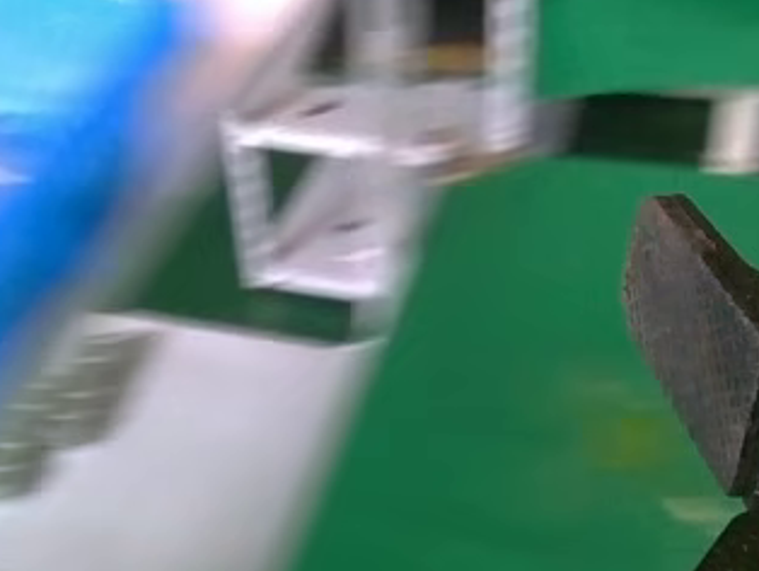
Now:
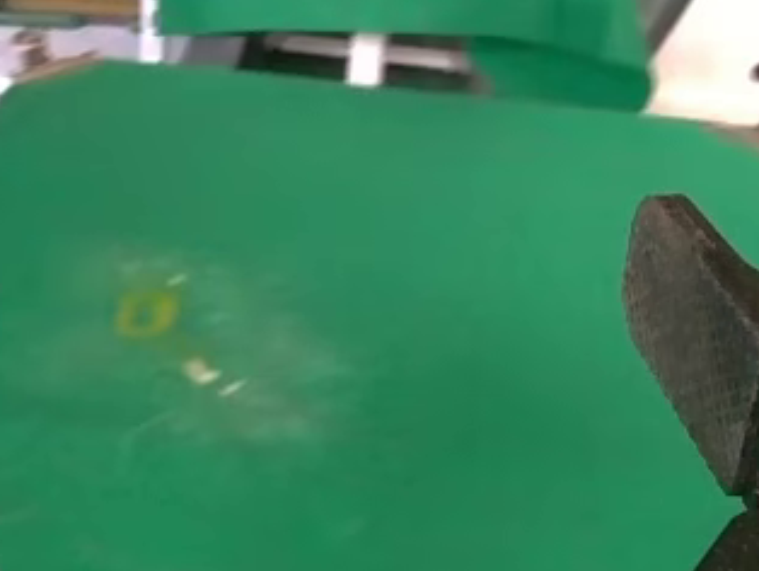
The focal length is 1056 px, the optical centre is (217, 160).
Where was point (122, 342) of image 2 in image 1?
[601, 475]
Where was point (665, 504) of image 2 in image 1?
out of view
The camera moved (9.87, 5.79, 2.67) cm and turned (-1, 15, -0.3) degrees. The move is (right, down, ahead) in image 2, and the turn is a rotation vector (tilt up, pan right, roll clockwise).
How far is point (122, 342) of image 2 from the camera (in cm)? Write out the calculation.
In image 1: (601, 475)
Lens distortion: small
With the camera's turn undone = (601, 475) rotated by (1, -15, 0.3) degrees = (307, 439)
Disparity in x = 307 - 122 = 185 px
Pixels from centre = 307 - 217 = 90 px
Depth = (focal length * move right - pixels from centre * move ahead) / disparity = (1056 * 9.87 - 90 * 2.67) / 185 = (10422.72 - 240.3) / 185 = 10182.42 / 185 = 55.0 cm
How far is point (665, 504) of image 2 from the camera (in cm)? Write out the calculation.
In image 1: out of view, so can't triangulate
Estimated depth ≈ 48.1 cm
